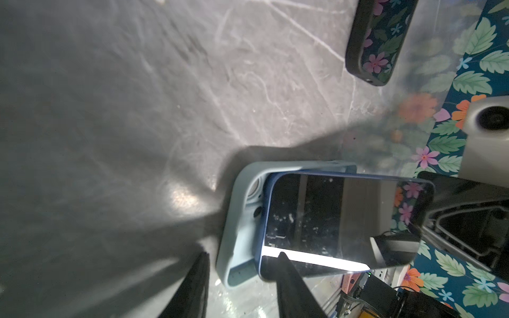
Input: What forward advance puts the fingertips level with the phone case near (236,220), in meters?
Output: ~0.010m
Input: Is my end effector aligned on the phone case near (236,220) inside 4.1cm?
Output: yep
